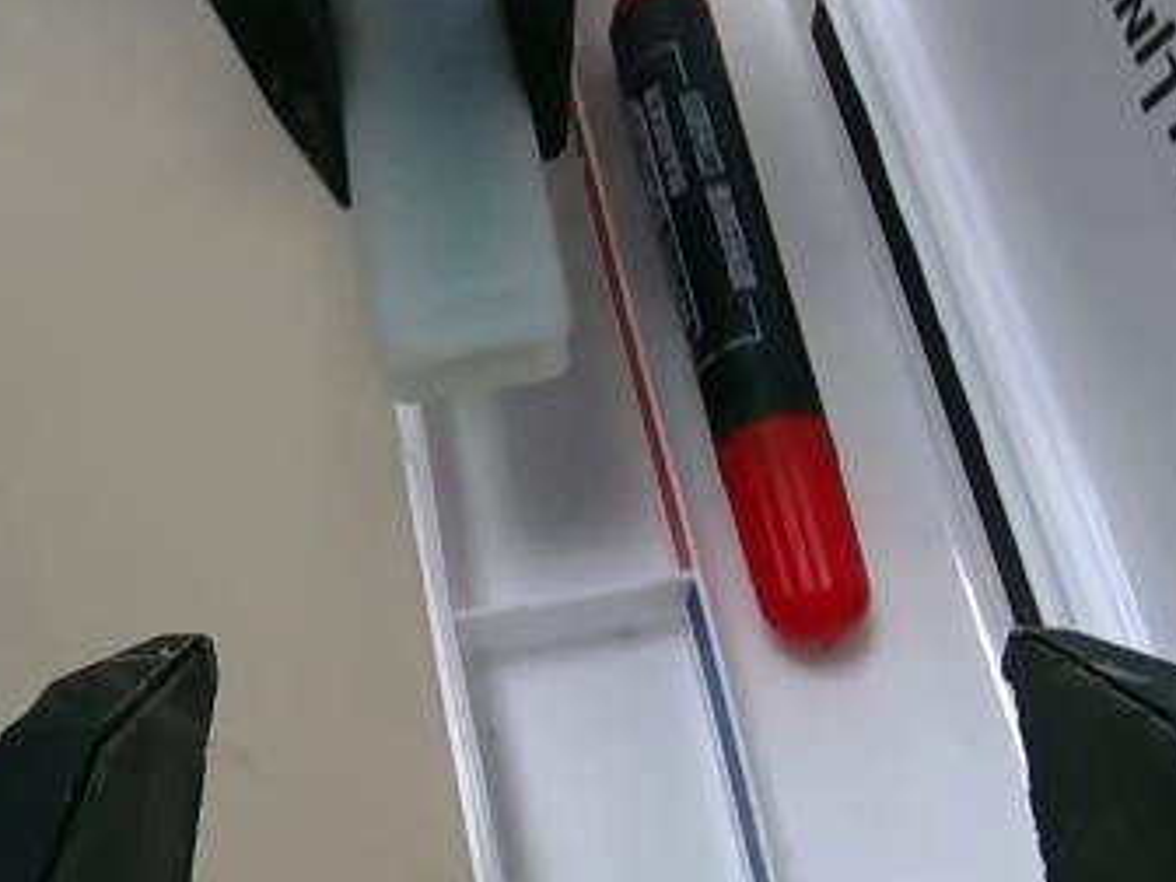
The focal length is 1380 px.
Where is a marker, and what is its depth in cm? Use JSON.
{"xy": [750, 358], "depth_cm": 20.9}
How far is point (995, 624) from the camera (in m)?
0.201
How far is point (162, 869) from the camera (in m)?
0.105
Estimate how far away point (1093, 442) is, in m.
0.192
